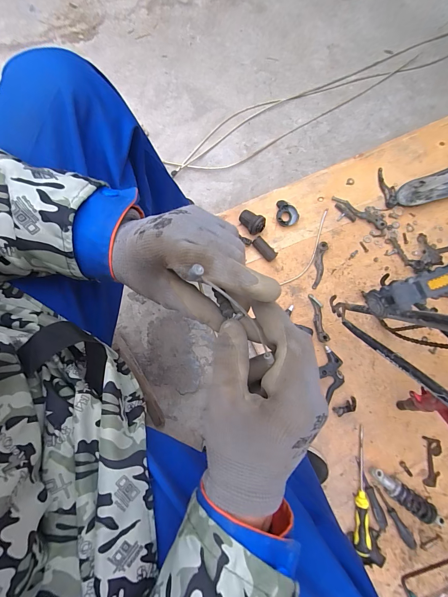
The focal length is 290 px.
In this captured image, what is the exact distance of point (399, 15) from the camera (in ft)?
3.085

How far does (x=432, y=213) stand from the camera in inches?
30.64

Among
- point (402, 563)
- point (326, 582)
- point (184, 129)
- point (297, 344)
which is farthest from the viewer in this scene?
point (184, 129)

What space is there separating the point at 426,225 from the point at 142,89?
87.9cm

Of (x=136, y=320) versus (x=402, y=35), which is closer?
(x=136, y=320)

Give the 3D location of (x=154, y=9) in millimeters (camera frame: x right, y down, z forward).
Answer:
(-218, -903, 905)

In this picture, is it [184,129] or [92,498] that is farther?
[184,129]

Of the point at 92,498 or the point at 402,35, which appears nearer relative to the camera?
the point at 92,498

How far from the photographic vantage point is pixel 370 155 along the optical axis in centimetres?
81.4

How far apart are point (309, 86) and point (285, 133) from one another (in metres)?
0.184

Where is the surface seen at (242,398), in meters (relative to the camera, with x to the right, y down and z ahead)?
(0.013, 0.069, 0.201)

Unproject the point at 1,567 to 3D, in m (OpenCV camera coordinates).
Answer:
(-0.129, 0.156, 0.169)

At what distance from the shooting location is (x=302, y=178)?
79.9 cm

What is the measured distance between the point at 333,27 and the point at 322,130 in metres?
0.375

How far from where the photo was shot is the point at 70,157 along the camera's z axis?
0.323m

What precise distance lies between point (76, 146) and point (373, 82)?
0.983 meters

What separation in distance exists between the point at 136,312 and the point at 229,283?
0.589 m

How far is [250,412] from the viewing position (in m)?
0.194

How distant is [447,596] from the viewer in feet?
1.994

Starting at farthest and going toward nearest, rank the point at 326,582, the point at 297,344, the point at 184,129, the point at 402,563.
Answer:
1. the point at 184,129
2. the point at 402,563
3. the point at 326,582
4. the point at 297,344

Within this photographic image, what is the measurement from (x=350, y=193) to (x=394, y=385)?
50.9cm

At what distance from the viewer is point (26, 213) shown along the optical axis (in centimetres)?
24.0

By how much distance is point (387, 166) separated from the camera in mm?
809
